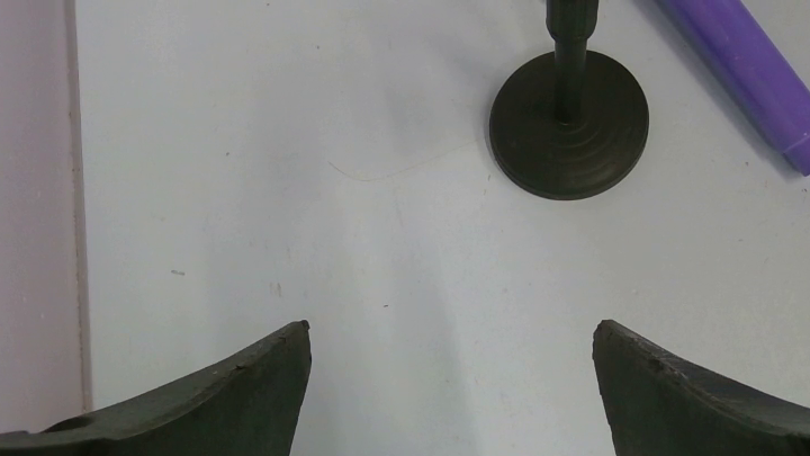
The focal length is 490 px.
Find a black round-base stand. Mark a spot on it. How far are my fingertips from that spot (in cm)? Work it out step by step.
Where the fingertips would meet: at (451, 332), depth ≈ 14.9 cm
Black round-base stand: at (570, 107), depth ≈ 30.8 cm
Ahead = object depth − fingertip depth = 30.8 − 14.9 = 15.9 cm
Right of the fingertips ≈ 7.4 cm
Down from the fingertips ≈ -12.3 cm
Total distance = √(ahead² + right² + down²) = √(15.9² + 7.4² + (-12.3)²) = 21.4 cm
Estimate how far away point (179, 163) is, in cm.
40.7
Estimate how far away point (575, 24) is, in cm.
22.7
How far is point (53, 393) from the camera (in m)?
0.413
